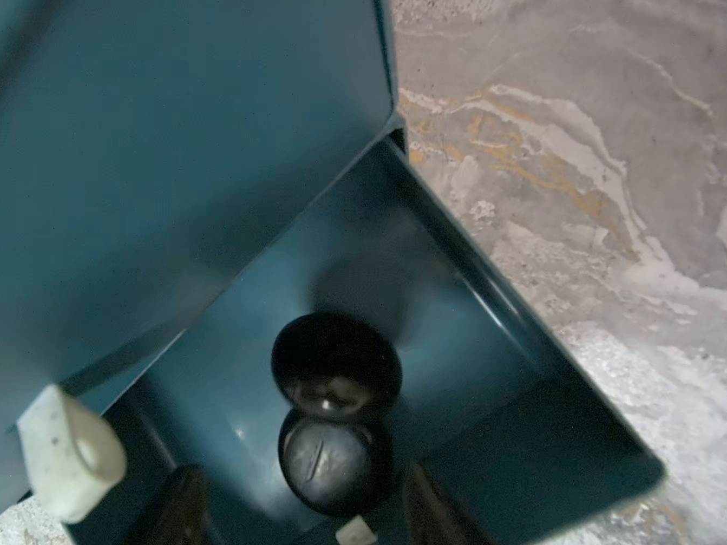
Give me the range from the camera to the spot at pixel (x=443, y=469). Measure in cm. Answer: 14.6cm
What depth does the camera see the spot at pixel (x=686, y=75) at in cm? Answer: 15.2cm
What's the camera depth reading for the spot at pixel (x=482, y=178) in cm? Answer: 16.3cm
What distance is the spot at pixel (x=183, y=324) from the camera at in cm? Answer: 9.2cm
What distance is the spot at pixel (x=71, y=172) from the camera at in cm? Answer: 3.6cm
